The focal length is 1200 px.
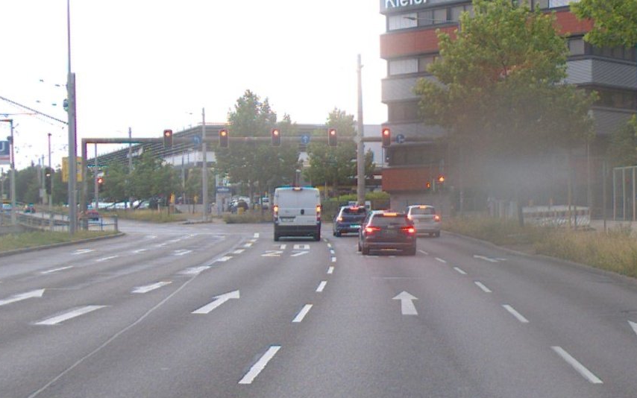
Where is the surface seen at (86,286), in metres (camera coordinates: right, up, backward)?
(-4.65, -1.69, -24.89)

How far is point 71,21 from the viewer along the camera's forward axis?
53175 millimetres

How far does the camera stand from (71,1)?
5321 centimetres

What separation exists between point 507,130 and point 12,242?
20569 millimetres

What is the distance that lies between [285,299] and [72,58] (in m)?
34.0

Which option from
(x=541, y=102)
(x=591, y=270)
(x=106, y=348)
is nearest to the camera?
(x=106, y=348)

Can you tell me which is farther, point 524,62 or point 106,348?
point 524,62

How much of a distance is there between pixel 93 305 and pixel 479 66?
107 ft

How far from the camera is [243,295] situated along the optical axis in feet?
73.4

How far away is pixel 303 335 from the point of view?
50.4ft

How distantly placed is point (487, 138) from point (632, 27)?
88.3ft

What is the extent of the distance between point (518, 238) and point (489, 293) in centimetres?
2558

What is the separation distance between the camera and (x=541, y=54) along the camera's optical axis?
161 ft

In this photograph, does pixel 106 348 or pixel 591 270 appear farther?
pixel 591 270

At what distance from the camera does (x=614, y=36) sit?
24.7 meters

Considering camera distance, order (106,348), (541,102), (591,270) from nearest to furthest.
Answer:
(106,348), (591,270), (541,102)

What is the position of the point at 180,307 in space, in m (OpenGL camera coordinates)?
(-2.22, -1.68, -19.89)

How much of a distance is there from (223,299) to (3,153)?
30.6 m

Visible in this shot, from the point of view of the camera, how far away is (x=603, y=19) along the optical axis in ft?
78.2

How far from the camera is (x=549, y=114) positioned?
161 feet

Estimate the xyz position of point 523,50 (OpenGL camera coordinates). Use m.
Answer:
(8.70, 6.03, -50.72)

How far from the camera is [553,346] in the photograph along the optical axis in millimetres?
14171
